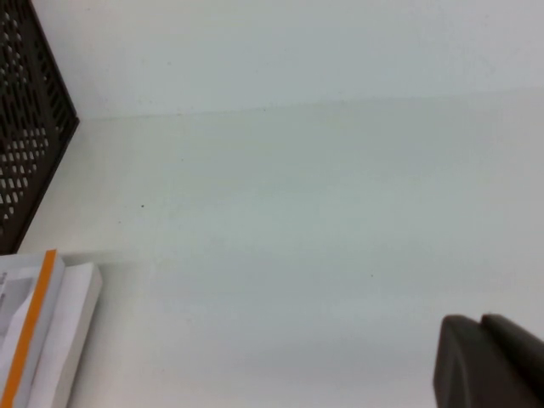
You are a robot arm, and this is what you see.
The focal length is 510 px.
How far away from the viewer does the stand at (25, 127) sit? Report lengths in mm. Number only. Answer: 479
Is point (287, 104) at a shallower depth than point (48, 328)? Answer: no
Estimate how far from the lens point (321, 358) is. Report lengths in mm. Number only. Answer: 348
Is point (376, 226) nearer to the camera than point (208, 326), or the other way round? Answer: point (208, 326)
